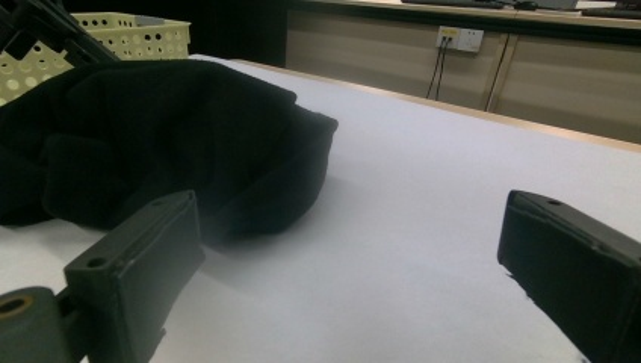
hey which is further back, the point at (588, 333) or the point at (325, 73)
The point at (325, 73) is deeper.

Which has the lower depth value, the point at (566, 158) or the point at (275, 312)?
The point at (275, 312) sits closer.

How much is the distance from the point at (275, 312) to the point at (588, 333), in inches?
Around 5.1 inches, point to point.

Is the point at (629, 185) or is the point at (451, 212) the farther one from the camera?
The point at (629, 185) lies farther out.

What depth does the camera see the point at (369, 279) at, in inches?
Roughly 7.3 inches from the viewpoint.

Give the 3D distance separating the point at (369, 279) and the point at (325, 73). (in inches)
Looks like 64.3 inches.

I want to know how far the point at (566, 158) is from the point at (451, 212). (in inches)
I'd say 7.1 inches.

